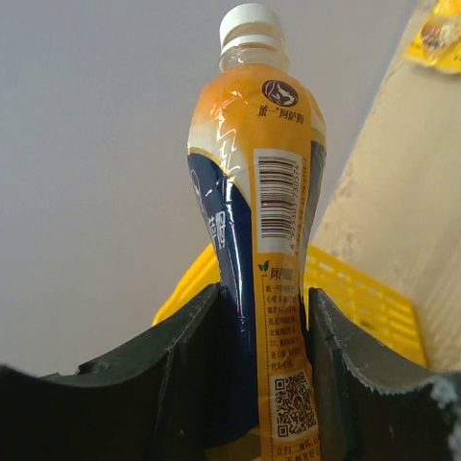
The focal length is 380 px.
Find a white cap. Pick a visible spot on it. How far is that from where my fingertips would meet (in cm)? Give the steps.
Where the fingertips would meet: pixel (265, 295), depth ≈ 14.8 cm
White cap: pixel (240, 14), depth ≈ 15.8 cm
Ahead = object depth - fingertip depth = 15.8 - 14.8 = 1.0 cm
Right of the fingertips ≈ -1.1 cm
Down from the fingertips ≈ -11.8 cm
Total distance = √(ahead² + right² + down²) = √(1.0² + (-1.1)² + (-11.8)²) = 11.9 cm
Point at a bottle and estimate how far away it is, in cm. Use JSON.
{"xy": [257, 127], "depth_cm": 12.5}
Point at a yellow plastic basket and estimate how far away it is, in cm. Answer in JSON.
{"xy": [381, 311], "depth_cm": 40.1}
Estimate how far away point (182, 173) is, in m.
0.61
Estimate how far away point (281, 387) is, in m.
0.11
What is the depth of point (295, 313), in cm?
11.8
